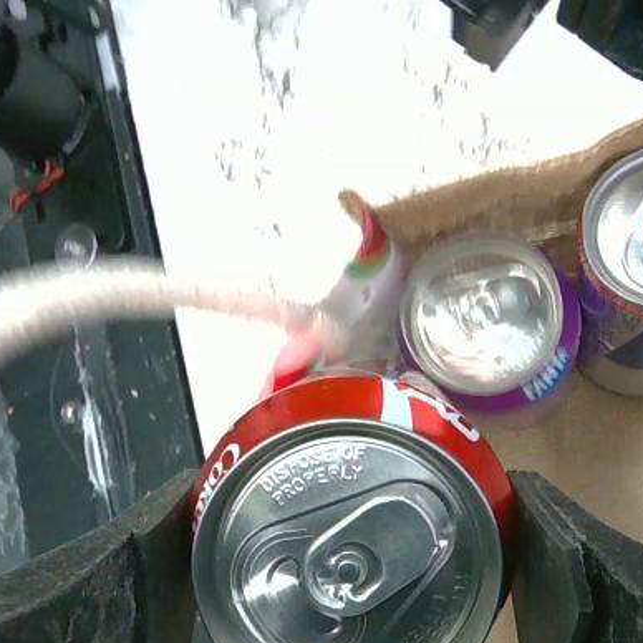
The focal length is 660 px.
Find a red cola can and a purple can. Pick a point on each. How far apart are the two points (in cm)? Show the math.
Red cola can: pixel (355, 504), depth ≈ 11.2 cm
Purple can: pixel (491, 315), depth ≈ 21.9 cm
Gap across the image ≈ 6.1 cm
Depth gap = 21.9 - 11.2 = 10.7 cm
Straight-line distance = √(gap across the image² + depth gap²) = √(6.1² + 10.7²) = 12.3 cm
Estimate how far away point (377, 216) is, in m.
0.210
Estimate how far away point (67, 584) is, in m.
0.083
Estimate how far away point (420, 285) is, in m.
0.221
